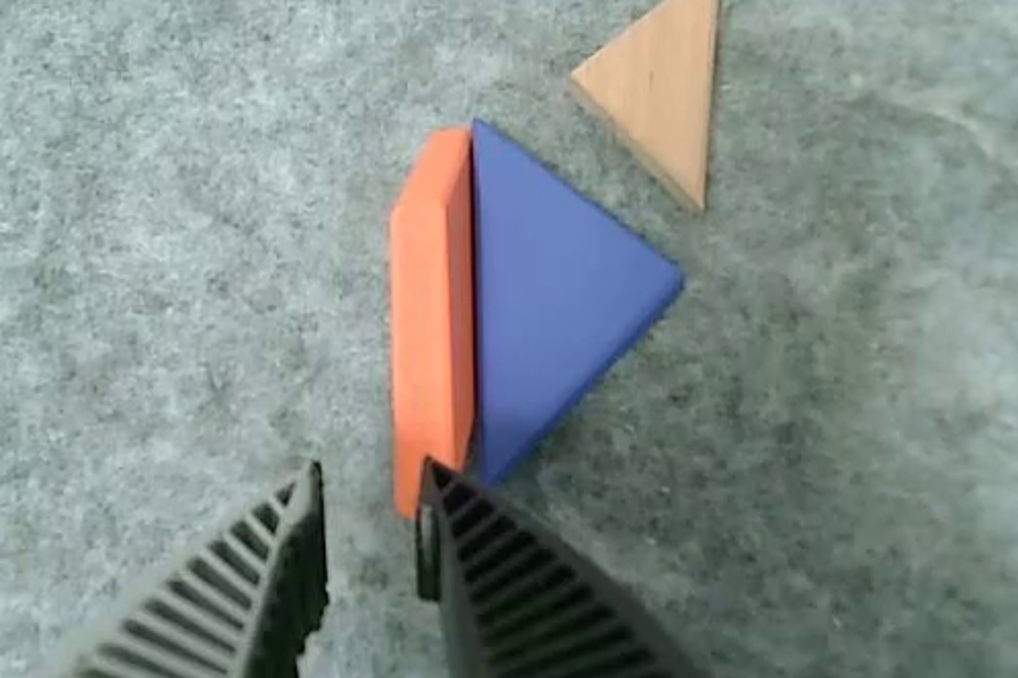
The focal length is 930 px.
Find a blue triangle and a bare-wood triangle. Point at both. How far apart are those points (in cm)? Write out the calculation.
Blue triangle: pixel (558, 293), depth ≈ 14.4 cm
Bare-wood triangle: pixel (662, 80), depth ≈ 15.1 cm
Gap in the image plane ≈ 3.9 cm
Depth gap = 15.1 - 14.4 = 0.7 cm
Distance = sqrt(gap in the image plane^2 + depth gap^2) = sqrt(3.9^2 + 0.7^2) = 4.0 cm
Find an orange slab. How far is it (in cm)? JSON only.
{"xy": [433, 324], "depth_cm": 13.6}
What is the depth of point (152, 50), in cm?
18.5
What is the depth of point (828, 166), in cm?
14.9
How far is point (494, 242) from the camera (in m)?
0.148
